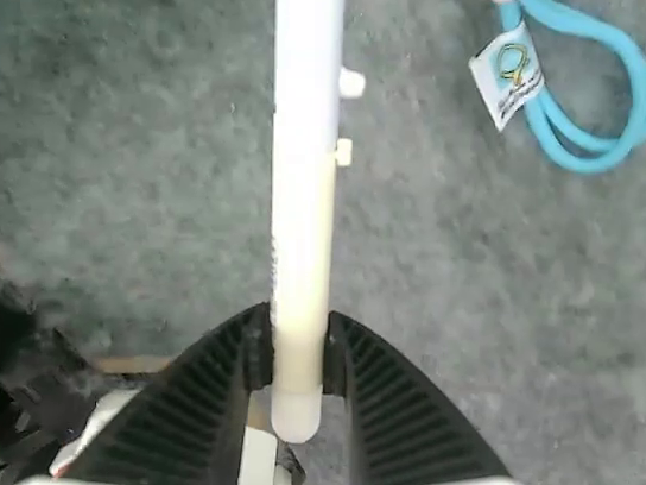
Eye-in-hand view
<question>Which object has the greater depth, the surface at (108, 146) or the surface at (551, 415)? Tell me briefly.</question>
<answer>the surface at (551, 415)</answer>
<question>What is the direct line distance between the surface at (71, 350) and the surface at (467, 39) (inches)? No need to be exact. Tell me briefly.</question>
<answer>Close to 8 in.</answer>
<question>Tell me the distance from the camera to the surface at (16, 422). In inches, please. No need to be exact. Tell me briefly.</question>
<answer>Depth: 10 in.</answer>
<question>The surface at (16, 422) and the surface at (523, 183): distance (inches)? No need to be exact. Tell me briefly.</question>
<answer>About 10 in apart.</answer>
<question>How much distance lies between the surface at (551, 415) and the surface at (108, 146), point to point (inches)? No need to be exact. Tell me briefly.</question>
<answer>Approximately 9 in.</answer>
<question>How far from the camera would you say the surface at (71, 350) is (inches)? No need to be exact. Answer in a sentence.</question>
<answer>It's 10 in away.</answer>
